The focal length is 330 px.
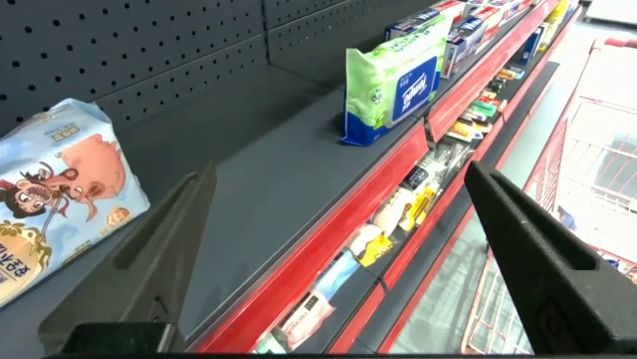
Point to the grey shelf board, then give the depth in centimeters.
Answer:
(269, 189), 35.0 centimeters

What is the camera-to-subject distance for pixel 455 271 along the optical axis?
1.287 meters

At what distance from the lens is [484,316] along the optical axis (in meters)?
1.161

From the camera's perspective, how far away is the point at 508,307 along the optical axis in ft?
3.901

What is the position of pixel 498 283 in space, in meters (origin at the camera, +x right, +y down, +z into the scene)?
(0.688, 0.374, 1.243)

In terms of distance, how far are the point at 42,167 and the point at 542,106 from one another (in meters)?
2.607

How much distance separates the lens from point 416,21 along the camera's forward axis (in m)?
0.559

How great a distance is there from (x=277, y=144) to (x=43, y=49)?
0.275 meters

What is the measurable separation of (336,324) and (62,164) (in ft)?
1.853

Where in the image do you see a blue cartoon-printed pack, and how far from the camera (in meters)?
[60, 209], 0.269 meters

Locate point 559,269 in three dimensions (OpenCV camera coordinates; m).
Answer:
(0.059, 0.020, 0.079)

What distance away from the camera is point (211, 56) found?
1.687ft

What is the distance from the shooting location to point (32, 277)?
276mm

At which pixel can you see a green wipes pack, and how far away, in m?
(393,80), 0.354 m

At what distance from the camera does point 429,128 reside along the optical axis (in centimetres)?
45.0

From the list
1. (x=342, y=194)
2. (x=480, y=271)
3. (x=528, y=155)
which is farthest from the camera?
(x=528, y=155)

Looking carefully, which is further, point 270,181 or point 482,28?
point 482,28

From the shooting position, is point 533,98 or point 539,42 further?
point 533,98

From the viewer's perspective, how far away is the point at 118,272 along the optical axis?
7.8 cm

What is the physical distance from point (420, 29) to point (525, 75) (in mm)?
1235
